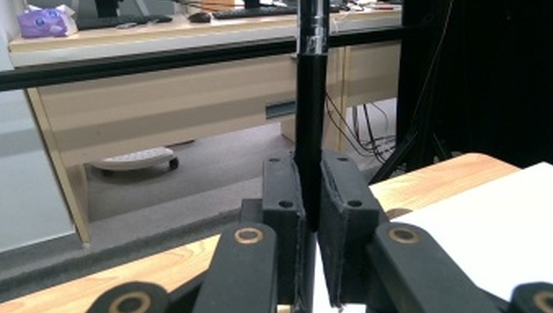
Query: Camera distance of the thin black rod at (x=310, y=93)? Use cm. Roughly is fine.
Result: around 10 cm
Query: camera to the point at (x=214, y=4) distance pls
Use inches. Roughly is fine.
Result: around 66 in
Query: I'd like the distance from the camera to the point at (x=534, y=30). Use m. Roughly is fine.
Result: around 1.14 m
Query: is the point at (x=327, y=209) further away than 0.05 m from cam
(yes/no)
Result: yes
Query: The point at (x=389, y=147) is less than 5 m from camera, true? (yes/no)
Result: yes
